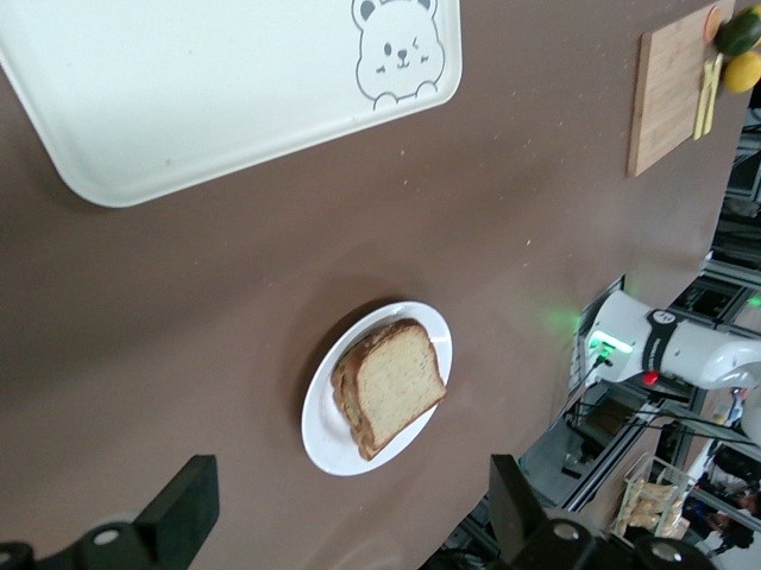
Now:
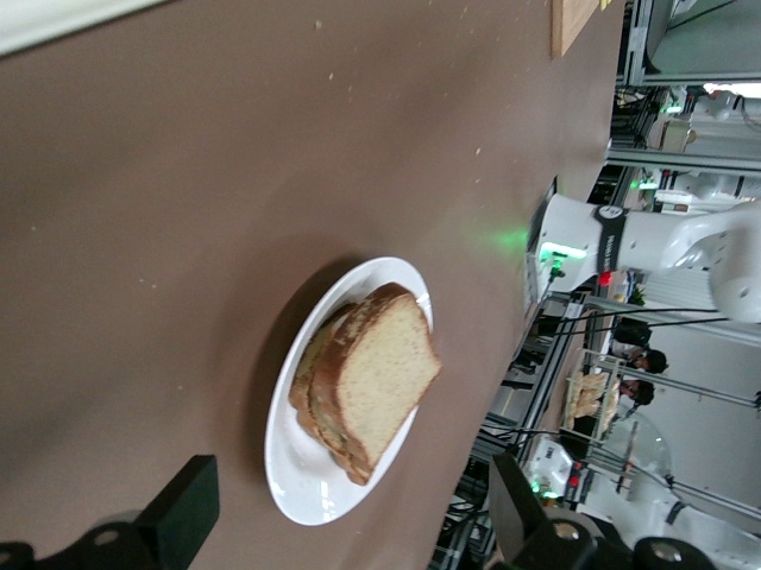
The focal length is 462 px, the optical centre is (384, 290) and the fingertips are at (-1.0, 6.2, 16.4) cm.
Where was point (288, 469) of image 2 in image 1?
[317, 424]
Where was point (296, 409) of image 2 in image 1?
[333, 388]
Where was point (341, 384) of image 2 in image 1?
[361, 372]
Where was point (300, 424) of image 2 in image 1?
[334, 400]
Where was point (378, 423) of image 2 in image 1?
[386, 414]
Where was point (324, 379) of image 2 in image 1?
[351, 366]
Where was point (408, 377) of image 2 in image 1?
[414, 388]
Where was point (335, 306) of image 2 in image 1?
[374, 326]
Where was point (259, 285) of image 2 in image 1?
[327, 299]
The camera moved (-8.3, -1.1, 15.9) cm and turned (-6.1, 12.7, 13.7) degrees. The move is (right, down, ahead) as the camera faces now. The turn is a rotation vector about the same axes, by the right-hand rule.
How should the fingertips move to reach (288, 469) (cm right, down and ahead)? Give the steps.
Same point in image 1: (317, 424)
Lens distortion: small
With the camera's turn undone = (317, 424) rotated by (6.1, -12.7, -13.7) degrees = (241, 402)
Shift in y = 402 − 469 = -67 px
Pixels from centre = 402 − 290 = 112 px
Depth = (focal length × move down − pixels from centre × move ahead) / shift = (462 × (-1.1) − 112 × 15.9) / (-67) = (-508.2 − 1780.8) / (-67) = -2289 / (-67) = 34.2 cm
Right of the camera = (x − centre x) × depth / focal length = (288 − 384) × 34.2 / 462 = -7.1 cm
Down from the camera = (y − centre y) × depth / focal length = (469 − 290) × 34.2 / 462 = 13.3 cm
From the fingertips = (right, down, depth) − fingertips = (-7.1, 13.3, 34.2) − (-1.0, 6.2, 16.4) = (-6.1, 7.1, 17.8) cm
Between the fingers? no
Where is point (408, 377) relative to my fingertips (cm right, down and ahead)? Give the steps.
Same point in image 1: (414, 388)
Lens distortion: small
With the camera's turn undone = (414, 388) rotated by (6.1, -12.7, -13.7) degrees = (329, 341)
Shift in x = 329 − 408 = -79 px
Pixels from centre = 329 − 384 = -55 px
Depth = (focal length × move right − pixels from centre × move ahead) / shift = (462 × (-8.3) − (-55) × 15.9) / (-79) = (-3834.6 − (-874.5)) / (-79) = -2960.1 / (-79) = 37.5 cm
Right of the camera = (x − centre x) × depth / focal length = (408 − 384) × 37.5 / 462 = 1.9 cm
Down from the camera = (y − centre y) × depth / focal length = (377 − 290) × 37.5 / 462 = 7.1 cm
From the fingertips = (right, down, depth) − fingertips = (1.9, 7.1, 37.5) − (-1.0, 6.2, 16.4) = (2.9, 0.9, 21.1) cm
Between the fingers? no
